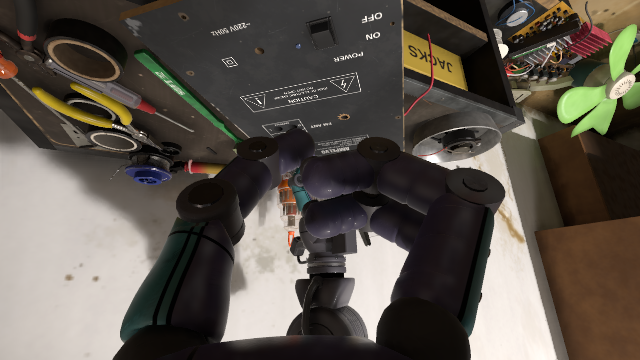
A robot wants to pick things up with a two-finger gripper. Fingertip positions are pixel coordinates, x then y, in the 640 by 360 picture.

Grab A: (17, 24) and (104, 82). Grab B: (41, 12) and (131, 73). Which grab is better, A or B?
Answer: B

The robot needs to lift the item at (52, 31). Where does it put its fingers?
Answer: [[37, 4], [126, 80]]

